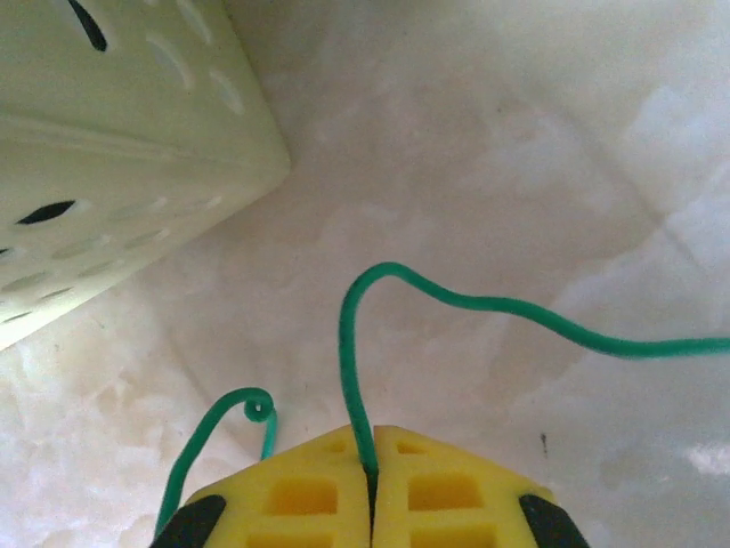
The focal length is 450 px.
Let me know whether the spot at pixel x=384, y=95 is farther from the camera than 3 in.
Yes
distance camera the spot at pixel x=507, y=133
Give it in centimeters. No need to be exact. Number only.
9
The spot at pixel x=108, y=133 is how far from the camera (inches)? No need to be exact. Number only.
2
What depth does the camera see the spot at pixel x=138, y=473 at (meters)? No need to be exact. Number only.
0.13
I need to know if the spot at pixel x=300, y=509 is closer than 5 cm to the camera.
No
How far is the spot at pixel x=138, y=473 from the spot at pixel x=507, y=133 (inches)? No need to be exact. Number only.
5
